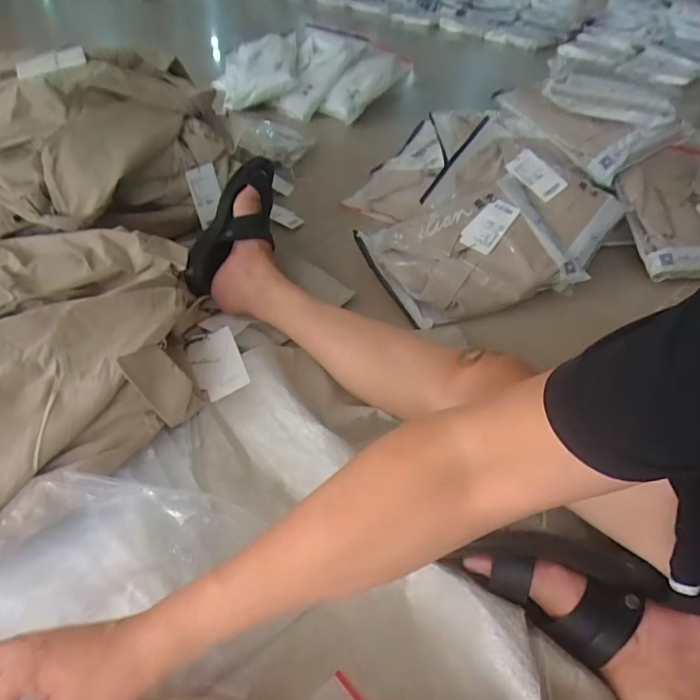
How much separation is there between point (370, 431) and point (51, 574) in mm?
391

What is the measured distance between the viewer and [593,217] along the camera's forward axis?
103.4 centimetres

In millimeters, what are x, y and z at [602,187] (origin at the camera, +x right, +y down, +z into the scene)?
(556, -358, 1105)

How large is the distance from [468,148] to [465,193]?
145 millimetres

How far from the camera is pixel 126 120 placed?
0.89 m

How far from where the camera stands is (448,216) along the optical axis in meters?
1.01

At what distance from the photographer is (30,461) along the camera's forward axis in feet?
1.83

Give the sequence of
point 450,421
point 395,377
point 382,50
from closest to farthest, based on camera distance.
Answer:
point 450,421 → point 395,377 → point 382,50

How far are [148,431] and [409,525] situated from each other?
0.41m

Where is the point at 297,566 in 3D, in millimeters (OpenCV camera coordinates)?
(-37, 156, 361)

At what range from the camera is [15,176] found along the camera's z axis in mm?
806

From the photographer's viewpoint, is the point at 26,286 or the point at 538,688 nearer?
the point at 538,688

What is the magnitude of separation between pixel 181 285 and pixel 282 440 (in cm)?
32.8

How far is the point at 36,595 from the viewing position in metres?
0.49

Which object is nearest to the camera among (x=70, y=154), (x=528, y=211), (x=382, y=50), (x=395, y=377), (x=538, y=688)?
(x=538, y=688)

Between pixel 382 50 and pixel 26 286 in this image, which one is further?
pixel 382 50

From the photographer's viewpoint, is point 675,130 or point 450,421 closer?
point 450,421

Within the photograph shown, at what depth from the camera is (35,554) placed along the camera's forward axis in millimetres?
513

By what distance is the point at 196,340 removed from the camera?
2.502 feet

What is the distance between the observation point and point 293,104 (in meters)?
1.60

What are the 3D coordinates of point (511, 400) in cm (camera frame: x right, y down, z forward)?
(10.2, 3.2, 31.6)

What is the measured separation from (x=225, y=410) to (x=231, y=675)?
12.88 inches

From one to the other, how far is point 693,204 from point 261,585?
1.25 metres
